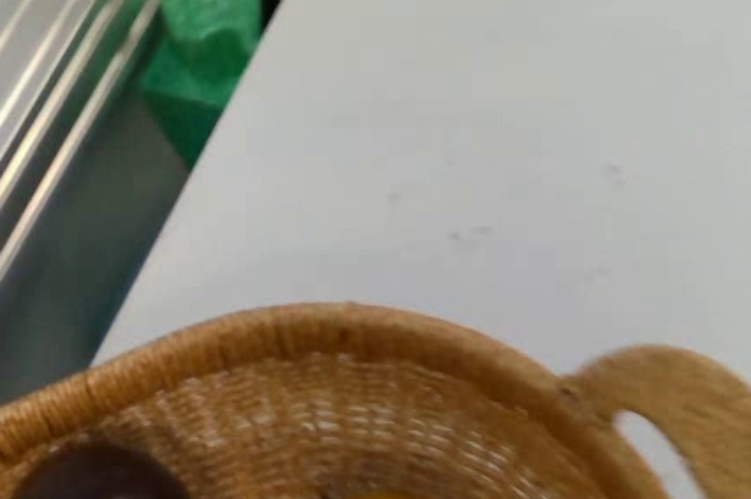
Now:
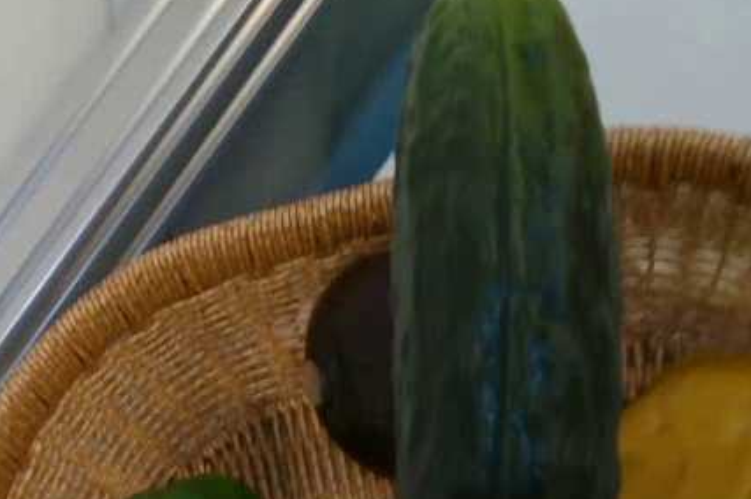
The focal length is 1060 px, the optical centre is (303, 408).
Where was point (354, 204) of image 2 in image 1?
[25, 413]
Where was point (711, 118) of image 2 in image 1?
[362, 290]
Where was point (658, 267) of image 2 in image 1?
[322, 426]
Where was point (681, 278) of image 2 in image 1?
[343, 432]
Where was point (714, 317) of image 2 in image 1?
[378, 462]
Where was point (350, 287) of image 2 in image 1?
[28, 489]
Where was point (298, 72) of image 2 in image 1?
[40, 297]
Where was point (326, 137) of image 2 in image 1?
[84, 351]
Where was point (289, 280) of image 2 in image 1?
out of view
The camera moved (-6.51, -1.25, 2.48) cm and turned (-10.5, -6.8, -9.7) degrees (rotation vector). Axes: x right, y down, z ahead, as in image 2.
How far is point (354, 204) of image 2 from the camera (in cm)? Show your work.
Same point in image 1: (25, 413)
Lens distortion: small
With the camera's turn undone = (25, 413) rotated by (10.5, 6.8, 9.7) degrees = (171, 183)
Disparity in x = 171 - 354 = -183 px
Pixels from centre = 171 - 303 = -132 px
Depth = (focal length × move right - pixels from centre × move ahead) / disparity = (1060 × (-6.51) - (-132) × 2.48) / (-183) = (-6900.6 - (-327.36)) / (-183) = -6573.24 / (-183) = 35.9 cm
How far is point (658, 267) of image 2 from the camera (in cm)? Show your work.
Same point in image 1: (322, 426)
Lens distortion: small
With the camera's turn undone = (322, 426) rotated by (10.5, 6.8, 9.7) degrees = (463, 244)
Disparity in x = 463 - 658 = -195 px
Pixels from centre = 463 - 303 = 160 px
Depth = (focal length × move right - pixels from centre × move ahead) / disparity = (1060 × (-6.51) - 160 × 2.48) / (-195) = (-6900.6 - 396.8) / (-195) = -7297.4 / (-195) = 37.4 cm
